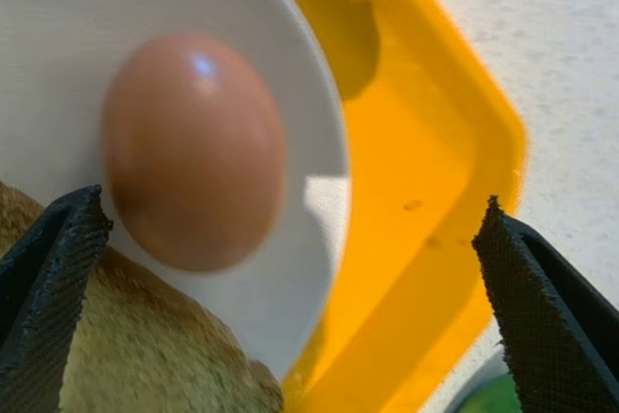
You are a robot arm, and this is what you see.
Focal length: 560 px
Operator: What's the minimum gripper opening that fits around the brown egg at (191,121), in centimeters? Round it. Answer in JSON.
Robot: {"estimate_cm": 5}
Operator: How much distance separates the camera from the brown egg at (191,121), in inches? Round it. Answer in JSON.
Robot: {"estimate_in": 5}
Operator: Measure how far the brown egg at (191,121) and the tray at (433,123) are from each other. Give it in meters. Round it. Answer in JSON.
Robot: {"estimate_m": 0.12}
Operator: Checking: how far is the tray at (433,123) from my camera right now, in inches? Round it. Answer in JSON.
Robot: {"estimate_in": 8}
